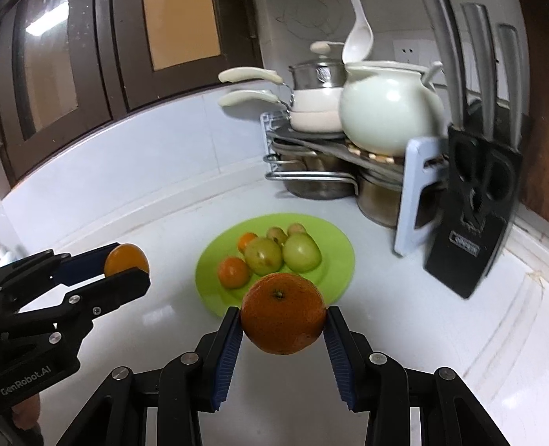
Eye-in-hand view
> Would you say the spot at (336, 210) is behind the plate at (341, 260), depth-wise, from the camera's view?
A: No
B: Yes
B
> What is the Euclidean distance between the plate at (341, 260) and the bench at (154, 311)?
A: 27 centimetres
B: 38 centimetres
A
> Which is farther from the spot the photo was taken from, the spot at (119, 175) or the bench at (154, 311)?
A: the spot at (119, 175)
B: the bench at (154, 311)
A
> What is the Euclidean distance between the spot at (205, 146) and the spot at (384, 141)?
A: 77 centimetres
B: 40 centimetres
B
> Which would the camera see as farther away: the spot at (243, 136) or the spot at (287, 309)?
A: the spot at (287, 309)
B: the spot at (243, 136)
B
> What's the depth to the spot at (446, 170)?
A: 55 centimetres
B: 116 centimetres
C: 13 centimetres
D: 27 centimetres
D
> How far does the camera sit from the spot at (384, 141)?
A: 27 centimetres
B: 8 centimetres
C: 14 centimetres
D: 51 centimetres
A
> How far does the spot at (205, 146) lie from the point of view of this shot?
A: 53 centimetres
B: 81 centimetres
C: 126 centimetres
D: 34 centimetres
A
